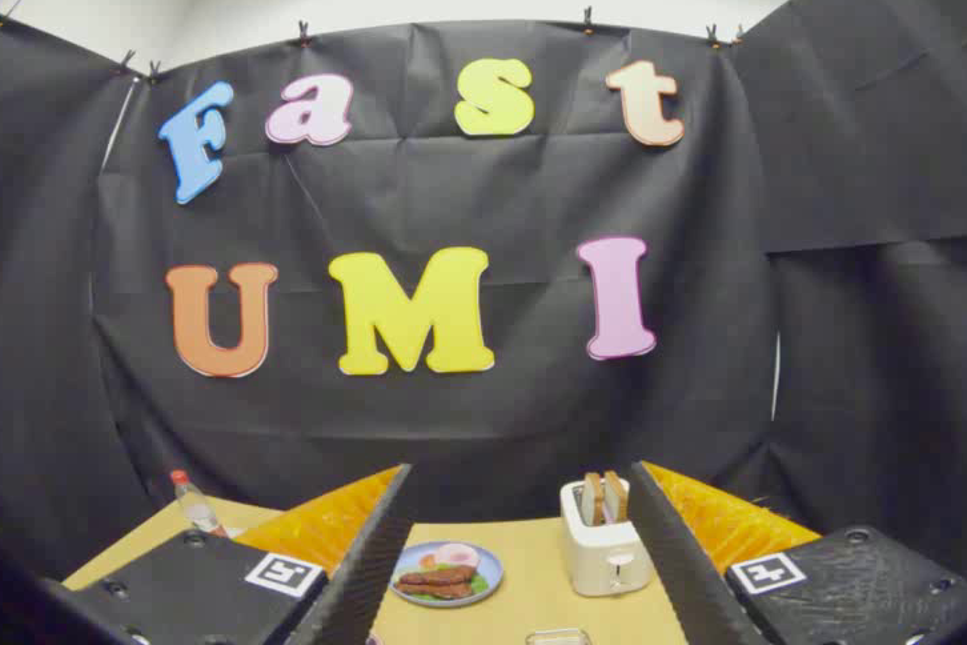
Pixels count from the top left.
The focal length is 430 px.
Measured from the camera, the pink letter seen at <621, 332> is 94.8cm away.
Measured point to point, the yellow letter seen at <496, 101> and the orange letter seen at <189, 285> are 93.4cm apart.
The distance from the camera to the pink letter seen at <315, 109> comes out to 91.1cm.
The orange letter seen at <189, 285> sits 82.3cm from the camera.
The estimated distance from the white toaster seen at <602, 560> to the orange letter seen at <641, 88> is 117.7cm.
